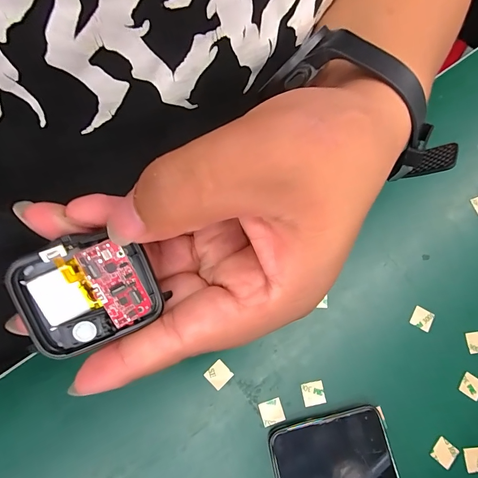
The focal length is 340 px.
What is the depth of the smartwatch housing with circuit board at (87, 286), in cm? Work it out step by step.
Edges: (21, 319), (148, 259)
Actual size ~ 4.8 cm
Size in the image = sqrt((148 - 21)**2 + (319 - 259)**2) = 140 px
Distance = focal length * actual size / size in the image = 340 * 4.8 / 140 = 11.7 cm
